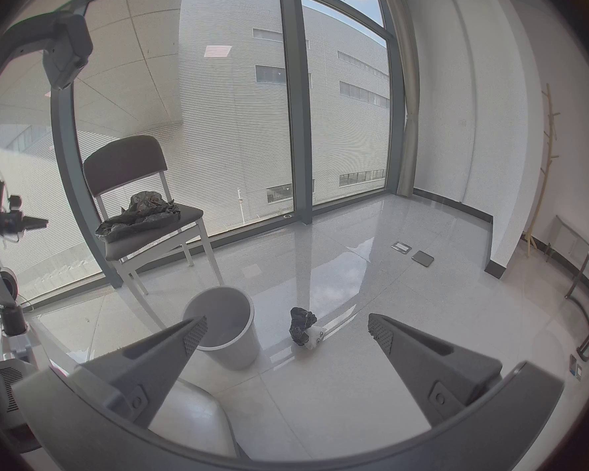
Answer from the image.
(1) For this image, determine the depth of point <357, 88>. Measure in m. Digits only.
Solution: 1.312
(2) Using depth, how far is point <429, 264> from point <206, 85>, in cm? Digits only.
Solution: 176.1
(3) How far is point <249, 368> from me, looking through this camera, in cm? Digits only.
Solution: 50.3
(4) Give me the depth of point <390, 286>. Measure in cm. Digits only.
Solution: 79.7
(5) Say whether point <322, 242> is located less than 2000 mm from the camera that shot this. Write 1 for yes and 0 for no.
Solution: 1
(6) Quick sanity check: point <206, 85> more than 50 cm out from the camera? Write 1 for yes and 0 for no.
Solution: 1
